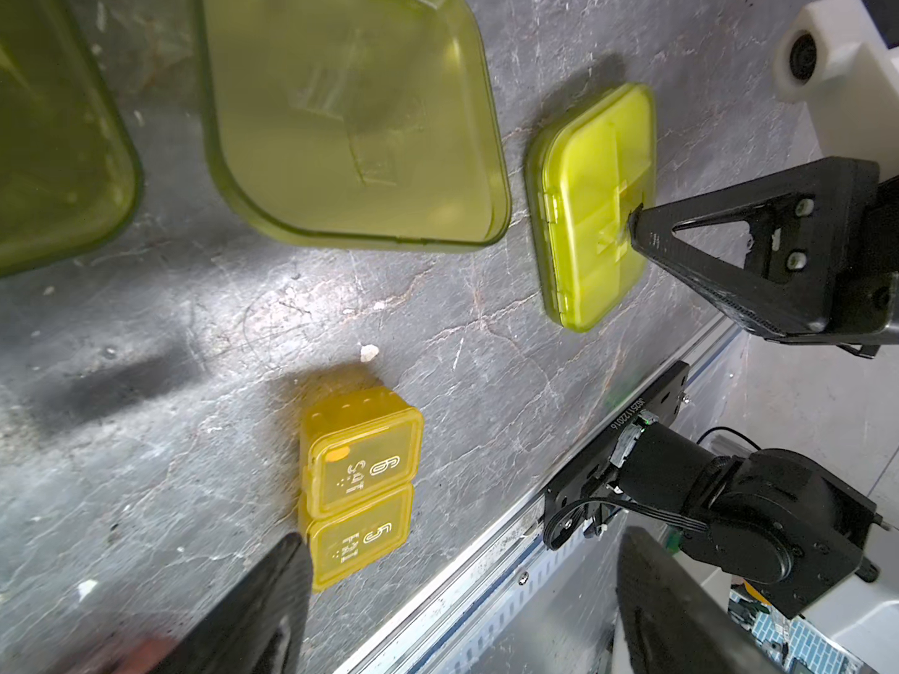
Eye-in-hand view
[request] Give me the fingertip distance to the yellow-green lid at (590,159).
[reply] 0.141 m
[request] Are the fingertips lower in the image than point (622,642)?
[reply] no
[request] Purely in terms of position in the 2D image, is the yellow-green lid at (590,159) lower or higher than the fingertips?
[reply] higher
